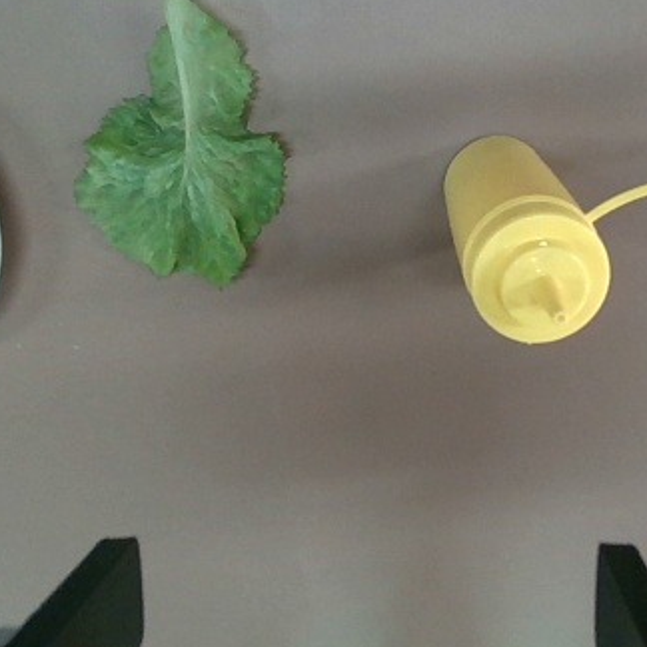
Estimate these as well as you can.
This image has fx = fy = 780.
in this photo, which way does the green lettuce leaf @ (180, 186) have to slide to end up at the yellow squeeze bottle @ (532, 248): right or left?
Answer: Right
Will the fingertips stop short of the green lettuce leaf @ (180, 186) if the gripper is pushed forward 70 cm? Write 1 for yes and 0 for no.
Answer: 0
